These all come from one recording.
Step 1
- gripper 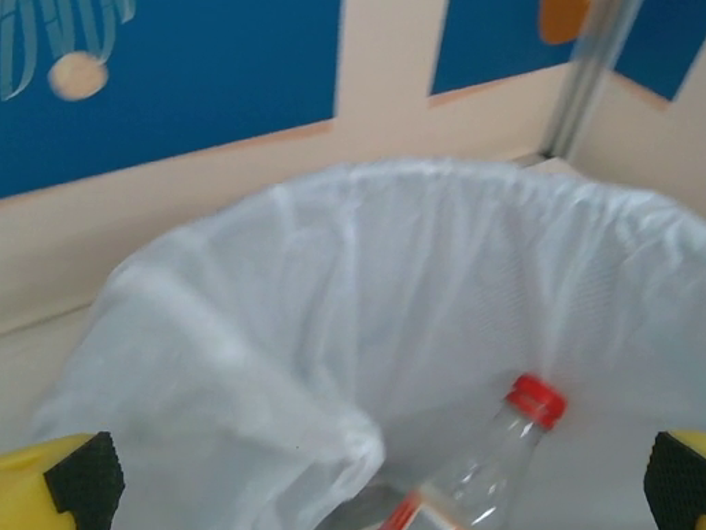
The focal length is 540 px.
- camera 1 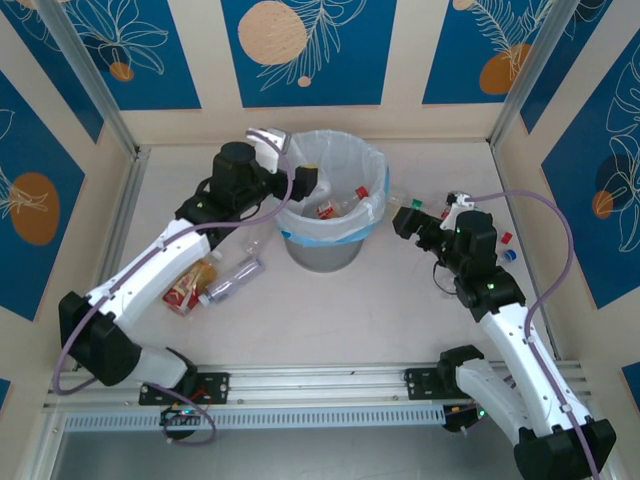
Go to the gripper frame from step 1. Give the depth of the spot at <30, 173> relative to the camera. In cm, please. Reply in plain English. Its depth is about 42.8 centimeters.
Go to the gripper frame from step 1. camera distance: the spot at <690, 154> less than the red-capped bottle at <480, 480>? No
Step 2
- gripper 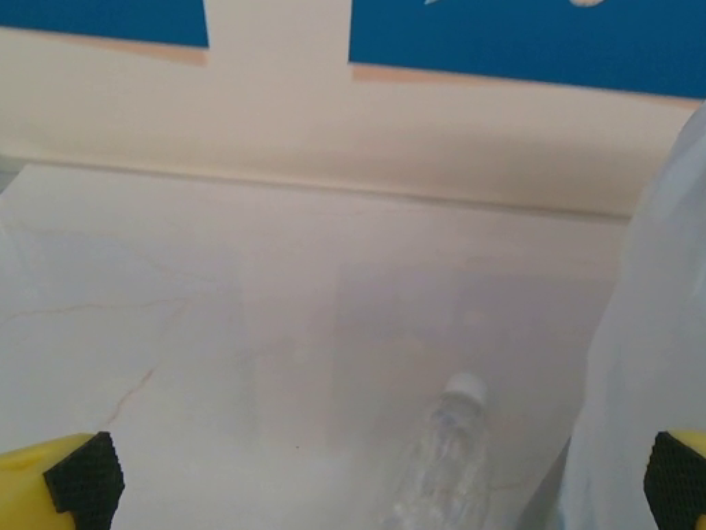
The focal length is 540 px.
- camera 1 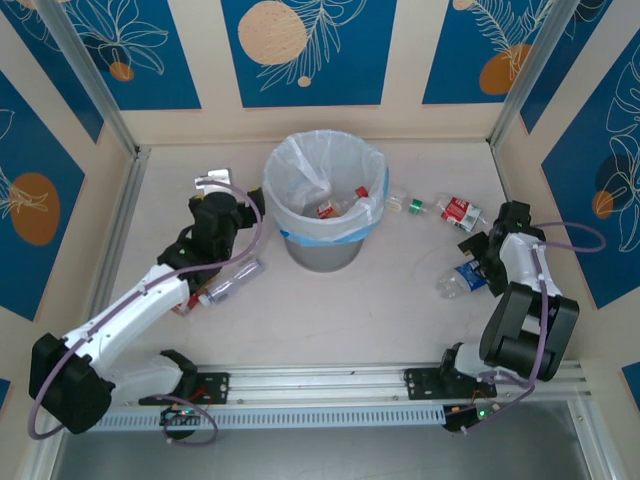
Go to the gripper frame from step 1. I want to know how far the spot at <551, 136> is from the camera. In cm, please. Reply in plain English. That's 79.7 centimeters.
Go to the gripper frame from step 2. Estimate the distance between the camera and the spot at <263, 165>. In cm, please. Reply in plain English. It's roughly 56.1 centimeters from the lens.
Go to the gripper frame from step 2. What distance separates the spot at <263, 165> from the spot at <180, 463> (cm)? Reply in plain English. Approximately 31.4 centimeters.
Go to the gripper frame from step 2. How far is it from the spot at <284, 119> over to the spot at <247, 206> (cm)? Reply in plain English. Around 9.1 centimeters.
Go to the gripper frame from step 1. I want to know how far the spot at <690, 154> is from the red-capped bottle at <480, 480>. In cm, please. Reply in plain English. Around 57.5 centimeters.
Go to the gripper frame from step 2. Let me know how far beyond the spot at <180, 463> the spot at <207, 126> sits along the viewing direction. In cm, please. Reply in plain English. 18.5 centimeters behind.
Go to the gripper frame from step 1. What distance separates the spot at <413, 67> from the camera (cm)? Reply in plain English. 57.1 centimeters from the camera.
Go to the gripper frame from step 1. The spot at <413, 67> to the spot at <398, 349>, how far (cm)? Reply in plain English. About 37.9 centimeters.
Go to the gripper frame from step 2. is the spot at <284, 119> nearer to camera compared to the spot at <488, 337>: No
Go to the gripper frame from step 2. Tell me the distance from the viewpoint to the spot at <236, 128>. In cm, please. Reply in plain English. The camera is 53.3 centimeters from the spot at <236, 128>.
